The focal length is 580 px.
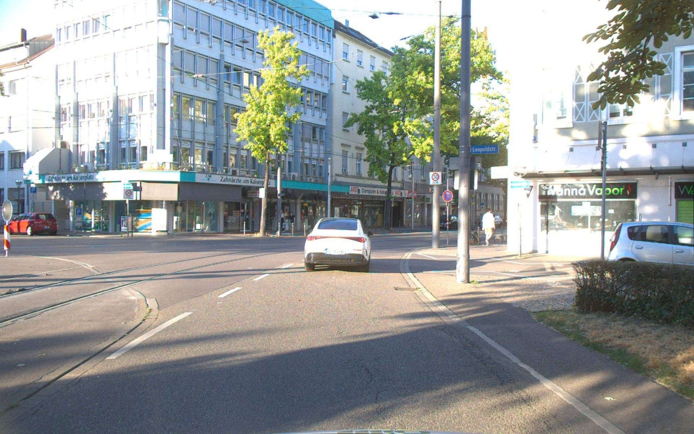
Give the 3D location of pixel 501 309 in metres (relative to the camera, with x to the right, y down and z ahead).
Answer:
(2.52, 1.55, 9.86)

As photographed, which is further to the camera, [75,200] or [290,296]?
[75,200]

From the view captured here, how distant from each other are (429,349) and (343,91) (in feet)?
170

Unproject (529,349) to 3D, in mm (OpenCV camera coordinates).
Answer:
(2081, 1521, 6855)

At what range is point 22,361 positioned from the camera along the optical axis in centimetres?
605

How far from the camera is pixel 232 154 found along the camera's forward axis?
4480 cm

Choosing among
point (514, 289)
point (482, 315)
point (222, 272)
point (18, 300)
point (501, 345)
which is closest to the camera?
point (501, 345)

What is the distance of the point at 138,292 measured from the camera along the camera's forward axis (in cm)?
1128

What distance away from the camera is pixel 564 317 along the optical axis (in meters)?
8.67

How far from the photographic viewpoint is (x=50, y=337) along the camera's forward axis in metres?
7.18

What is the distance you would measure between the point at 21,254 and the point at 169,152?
18.9 meters

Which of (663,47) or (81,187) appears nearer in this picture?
(663,47)

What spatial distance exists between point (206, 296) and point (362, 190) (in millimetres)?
45563

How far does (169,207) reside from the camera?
128 ft

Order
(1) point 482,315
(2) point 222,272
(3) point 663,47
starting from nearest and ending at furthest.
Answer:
(3) point 663,47, (1) point 482,315, (2) point 222,272

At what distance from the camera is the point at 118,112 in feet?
136

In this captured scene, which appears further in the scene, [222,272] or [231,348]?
[222,272]

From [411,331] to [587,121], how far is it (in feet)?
64.0

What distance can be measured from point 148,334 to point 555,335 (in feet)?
17.2

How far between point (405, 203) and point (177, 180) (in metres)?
35.4

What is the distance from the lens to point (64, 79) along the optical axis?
44.2m

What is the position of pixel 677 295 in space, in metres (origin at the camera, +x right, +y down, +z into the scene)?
(4.45, 1.07, 8.00)

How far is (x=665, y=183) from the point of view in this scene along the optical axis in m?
22.9
